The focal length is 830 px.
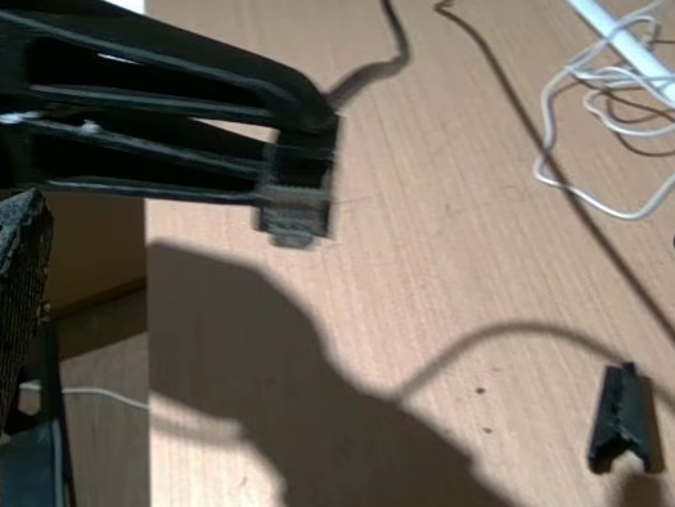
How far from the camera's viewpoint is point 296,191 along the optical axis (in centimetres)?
14.0

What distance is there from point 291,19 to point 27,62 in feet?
2.14

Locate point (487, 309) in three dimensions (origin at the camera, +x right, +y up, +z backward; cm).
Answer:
(9.2, -3.5, -52.4)

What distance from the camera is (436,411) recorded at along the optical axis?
0.49 meters

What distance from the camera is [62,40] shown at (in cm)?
16.0

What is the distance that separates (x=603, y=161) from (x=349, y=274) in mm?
187

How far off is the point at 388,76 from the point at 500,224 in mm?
195

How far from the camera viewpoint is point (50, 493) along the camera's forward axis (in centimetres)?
57.3

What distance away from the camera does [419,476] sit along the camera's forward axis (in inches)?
18.64

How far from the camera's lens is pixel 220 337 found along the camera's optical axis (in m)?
0.58

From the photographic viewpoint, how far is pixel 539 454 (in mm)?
459

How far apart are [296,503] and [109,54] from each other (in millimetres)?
377

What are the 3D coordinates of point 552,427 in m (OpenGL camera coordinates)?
(0.117, -0.097, -0.466)

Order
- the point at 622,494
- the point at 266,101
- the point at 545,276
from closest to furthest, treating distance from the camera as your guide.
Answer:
the point at 266,101 < the point at 622,494 < the point at 545,276

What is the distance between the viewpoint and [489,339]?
0.51 meters

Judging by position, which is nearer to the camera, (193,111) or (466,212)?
(193,111)

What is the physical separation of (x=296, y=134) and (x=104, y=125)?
45 mm

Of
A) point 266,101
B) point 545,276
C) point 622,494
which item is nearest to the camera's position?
point 266,101

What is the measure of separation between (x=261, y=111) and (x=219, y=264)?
0.47 meters

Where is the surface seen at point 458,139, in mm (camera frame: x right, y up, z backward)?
(88, 84, -620)

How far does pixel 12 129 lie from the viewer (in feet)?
0.56

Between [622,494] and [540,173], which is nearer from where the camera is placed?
[622,494]

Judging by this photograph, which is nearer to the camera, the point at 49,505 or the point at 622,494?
the point at 622,494
